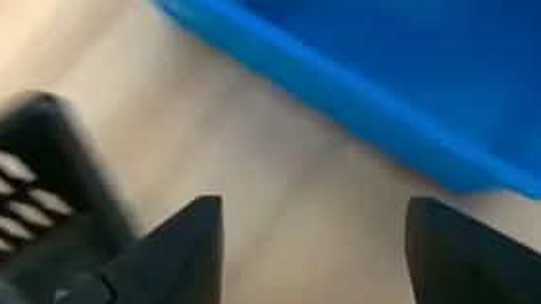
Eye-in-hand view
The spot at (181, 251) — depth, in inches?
Estimated at 3.3 in.
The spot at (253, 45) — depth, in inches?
Estimated at 7.1 in.
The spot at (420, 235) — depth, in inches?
Estimated at 3.8 in.
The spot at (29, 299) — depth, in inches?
Estimated at 7.4 in.
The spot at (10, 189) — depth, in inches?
Estimated at 6.8 in.
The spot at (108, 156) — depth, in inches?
Estimated at 8.1 in.
